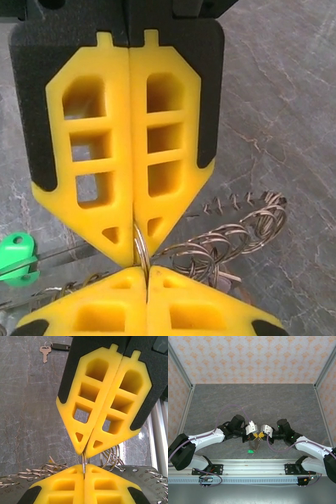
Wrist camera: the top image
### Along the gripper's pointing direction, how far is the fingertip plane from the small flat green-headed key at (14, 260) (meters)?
0.09 m along the approach axis.

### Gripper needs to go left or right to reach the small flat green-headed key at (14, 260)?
Left!

